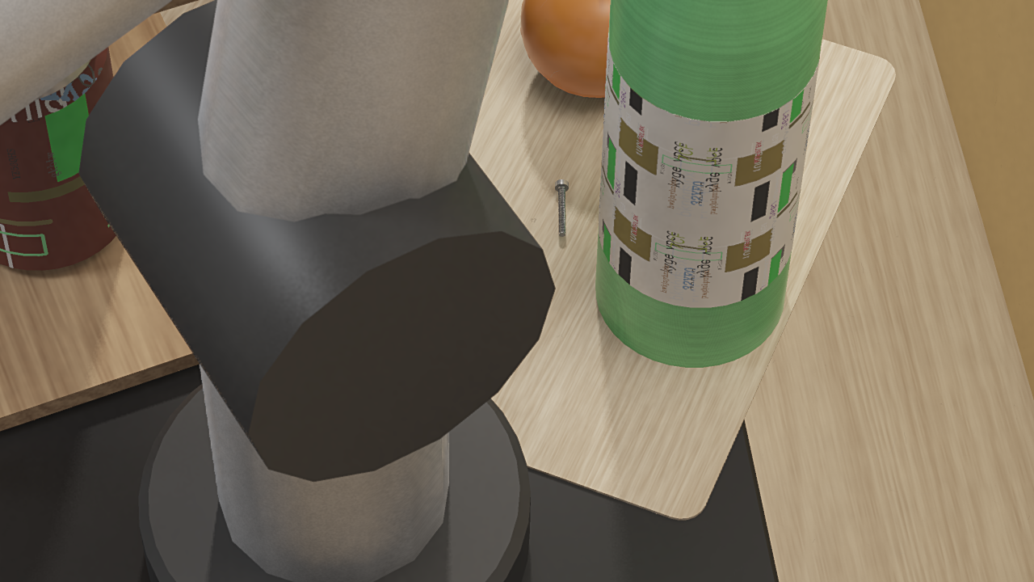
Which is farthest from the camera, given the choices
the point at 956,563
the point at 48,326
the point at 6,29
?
the point at 956,563

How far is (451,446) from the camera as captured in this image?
104.4 cm

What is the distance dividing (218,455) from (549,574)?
0.145 meters

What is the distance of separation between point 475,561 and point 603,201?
0.150 m

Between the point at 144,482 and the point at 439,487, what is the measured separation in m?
0.114

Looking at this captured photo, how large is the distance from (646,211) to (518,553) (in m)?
0.134

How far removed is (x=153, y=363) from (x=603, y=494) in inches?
7.17

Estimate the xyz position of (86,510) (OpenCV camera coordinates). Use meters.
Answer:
(-0.163, 0.083, 1.069)

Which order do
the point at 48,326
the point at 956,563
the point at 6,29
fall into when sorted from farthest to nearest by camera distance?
1. the point at 956,563
2. the point at 48,326
3. the point at 6,29

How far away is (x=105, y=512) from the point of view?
106.9 cm

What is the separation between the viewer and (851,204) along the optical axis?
2.101 meters

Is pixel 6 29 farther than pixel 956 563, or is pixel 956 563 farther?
pixel 956 563

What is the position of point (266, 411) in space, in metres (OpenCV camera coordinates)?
(-0.076, 0.037, 0.857)

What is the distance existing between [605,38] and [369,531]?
264mm

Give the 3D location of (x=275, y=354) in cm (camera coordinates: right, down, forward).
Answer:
(-7.2, 1.9, 84.0)

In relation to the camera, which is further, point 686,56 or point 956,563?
point 956,563

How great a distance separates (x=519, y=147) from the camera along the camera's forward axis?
1175mm

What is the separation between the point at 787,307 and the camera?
112.7cm

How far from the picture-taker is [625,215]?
3.458ft

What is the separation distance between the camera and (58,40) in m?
0.707

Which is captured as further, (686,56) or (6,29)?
(686,56)

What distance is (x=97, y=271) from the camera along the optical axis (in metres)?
1.124

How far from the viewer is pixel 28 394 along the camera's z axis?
108.8cm
